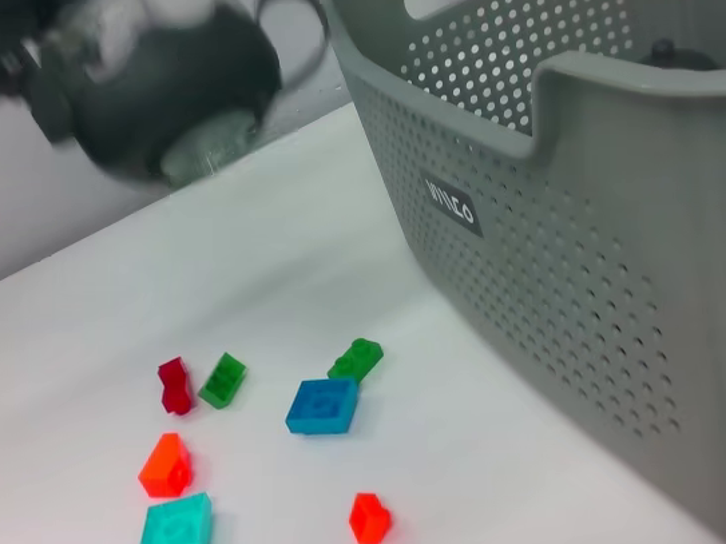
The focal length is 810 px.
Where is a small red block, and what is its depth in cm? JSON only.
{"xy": [371, 520], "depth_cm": 35.1}
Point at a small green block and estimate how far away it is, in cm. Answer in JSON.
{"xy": [222, 385], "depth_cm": 47.7}
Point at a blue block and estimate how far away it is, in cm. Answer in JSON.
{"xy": [322, 406], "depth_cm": 42.4}
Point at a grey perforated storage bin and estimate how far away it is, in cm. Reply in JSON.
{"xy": [563, 213], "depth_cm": 26.9}
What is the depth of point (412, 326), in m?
0.474
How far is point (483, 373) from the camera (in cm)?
42.0
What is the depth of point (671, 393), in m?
0.268
